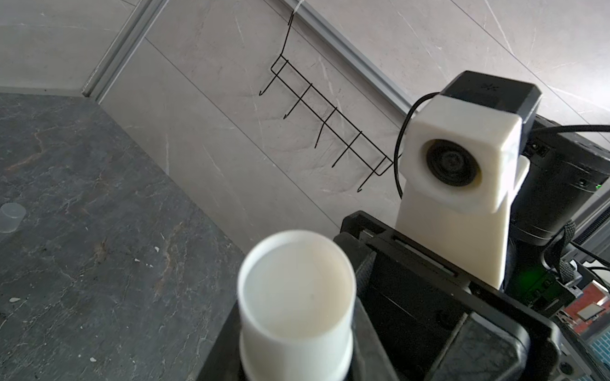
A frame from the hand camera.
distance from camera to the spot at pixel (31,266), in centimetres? 38.4 centimetres
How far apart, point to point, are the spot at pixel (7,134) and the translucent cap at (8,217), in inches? 7.1 inches
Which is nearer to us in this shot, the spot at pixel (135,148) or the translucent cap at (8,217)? the translucent cap at (8,217)
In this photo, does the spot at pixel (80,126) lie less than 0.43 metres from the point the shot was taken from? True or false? false
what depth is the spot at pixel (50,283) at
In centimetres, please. 38.9 centimetres
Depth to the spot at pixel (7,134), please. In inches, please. 18.6 inches
